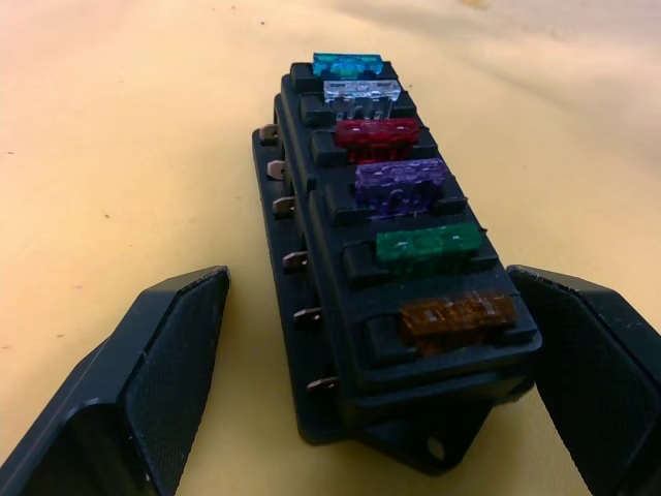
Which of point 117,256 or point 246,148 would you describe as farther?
point 246,148

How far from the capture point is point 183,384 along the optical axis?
7.2 cm

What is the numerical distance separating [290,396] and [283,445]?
0.011 m

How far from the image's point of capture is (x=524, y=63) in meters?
0.202

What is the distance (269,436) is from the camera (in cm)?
8.6

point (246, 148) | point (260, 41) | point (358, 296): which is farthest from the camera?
point (260, 41)

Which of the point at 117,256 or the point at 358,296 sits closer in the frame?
the point at 358,296

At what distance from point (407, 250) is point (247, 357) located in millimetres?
46

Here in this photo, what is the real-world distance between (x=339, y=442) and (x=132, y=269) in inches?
2.67

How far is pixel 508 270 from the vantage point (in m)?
0.102

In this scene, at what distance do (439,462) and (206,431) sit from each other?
0.160 feet

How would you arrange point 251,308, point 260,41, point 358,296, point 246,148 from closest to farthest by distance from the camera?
1. point 358,296
2. point 251,308
3. point 246,148
4. point 260,41

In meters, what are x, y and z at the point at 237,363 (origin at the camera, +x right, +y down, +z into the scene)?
(-0.022, 0.027, 0.095)

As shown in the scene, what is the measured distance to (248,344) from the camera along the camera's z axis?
9.9 cm

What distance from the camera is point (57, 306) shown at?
98mm

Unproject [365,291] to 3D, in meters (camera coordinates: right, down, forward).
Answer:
(0.007, 0.008, 0.078)

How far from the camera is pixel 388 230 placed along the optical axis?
0.295ft

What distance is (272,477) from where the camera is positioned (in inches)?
3.20

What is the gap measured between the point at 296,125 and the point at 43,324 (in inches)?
3.10

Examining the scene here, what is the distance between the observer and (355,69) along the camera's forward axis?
0.401 feet

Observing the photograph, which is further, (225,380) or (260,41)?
(260,41)

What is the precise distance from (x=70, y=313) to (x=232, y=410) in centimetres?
4.6

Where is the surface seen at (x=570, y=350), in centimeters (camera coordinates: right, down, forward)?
(4.5, 1.9, 7.5)
